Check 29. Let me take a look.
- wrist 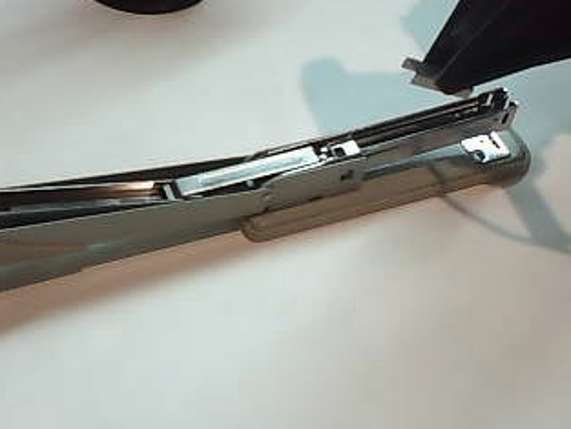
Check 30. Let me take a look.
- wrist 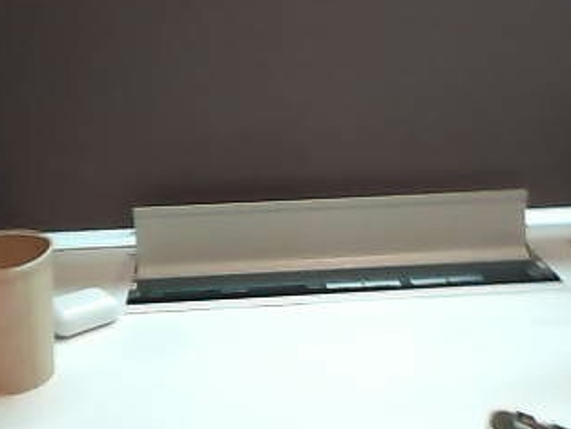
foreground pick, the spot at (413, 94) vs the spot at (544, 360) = the spot at (544, 360)
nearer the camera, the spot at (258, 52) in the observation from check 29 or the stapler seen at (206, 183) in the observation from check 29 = the stapler seen at (206, 183) in the observation from check 29
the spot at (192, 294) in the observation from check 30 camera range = 708 mm
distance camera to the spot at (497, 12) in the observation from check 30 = 761 mm
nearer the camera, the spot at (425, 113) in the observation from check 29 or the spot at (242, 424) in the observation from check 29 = the spot at (242, 424) in the observation from check 29
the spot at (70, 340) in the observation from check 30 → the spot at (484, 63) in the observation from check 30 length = 447 mm
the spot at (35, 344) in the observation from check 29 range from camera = 331 mm
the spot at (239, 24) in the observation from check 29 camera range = 481 mm
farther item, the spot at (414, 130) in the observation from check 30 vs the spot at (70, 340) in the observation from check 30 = the spot at (414, 130) in the observation from check 30
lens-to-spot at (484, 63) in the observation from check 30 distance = 777 mm
